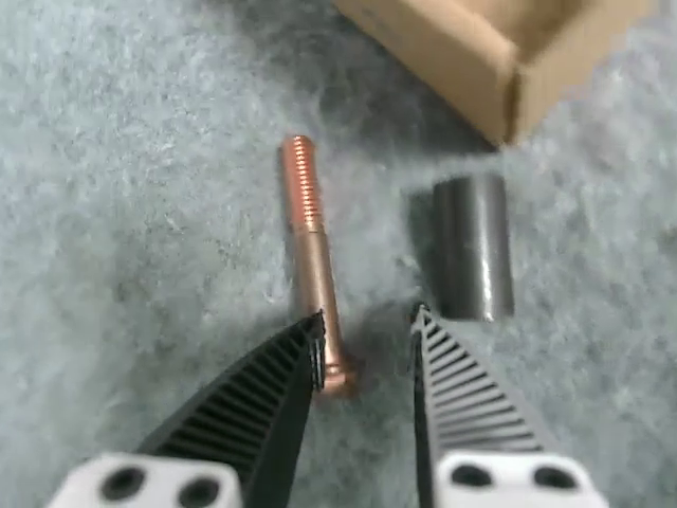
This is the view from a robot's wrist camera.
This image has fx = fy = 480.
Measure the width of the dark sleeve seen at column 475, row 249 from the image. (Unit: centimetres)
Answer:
2.2 cm.
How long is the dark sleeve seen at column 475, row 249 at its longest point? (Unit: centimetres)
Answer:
3.5 cm.
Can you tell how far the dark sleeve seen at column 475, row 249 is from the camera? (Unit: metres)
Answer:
0.117 m.
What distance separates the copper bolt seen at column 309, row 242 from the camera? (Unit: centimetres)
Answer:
13.6 cm.
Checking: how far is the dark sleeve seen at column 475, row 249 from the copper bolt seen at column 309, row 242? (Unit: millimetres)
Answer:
46 mm.
